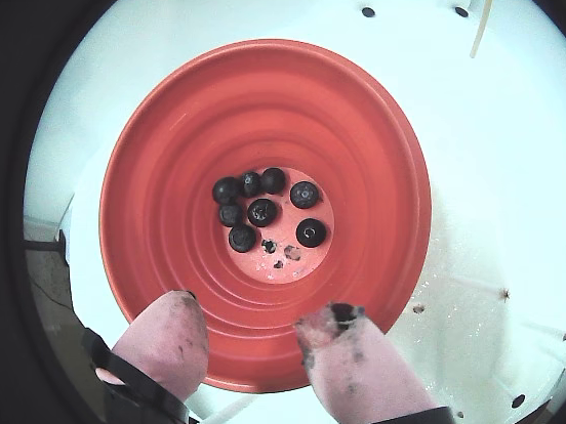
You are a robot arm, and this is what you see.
How far is point [257, 204] from where the picture was taken? Somewhere near 214 mm.
Estimate depth: point [555, 82]. Point [555, 82] sits about 187 mm away.
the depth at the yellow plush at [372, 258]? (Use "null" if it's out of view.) null
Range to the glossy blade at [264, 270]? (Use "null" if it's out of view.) null
Find any berries. Give the pixel, then the depth in mm. (Use "null" if it's out of view.) [261, 212], 213 mm
